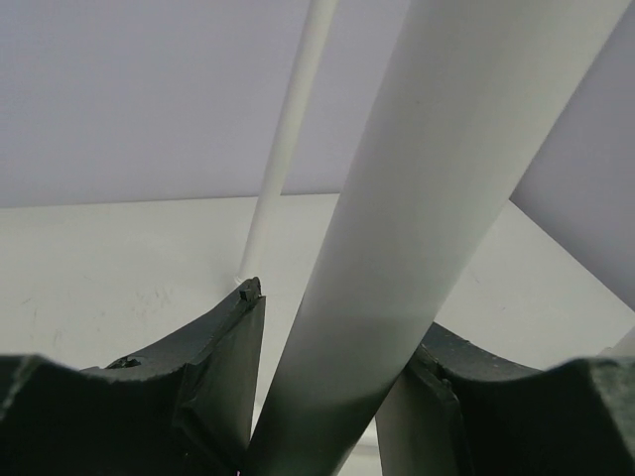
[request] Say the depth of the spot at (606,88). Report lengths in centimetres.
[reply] 80cm
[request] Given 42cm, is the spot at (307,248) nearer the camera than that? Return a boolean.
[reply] False
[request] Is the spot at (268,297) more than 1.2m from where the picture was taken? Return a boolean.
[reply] False
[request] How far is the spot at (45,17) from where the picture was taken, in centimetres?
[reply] 48cm
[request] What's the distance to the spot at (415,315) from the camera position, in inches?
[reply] 3in
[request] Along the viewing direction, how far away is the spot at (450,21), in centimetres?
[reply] 6cm
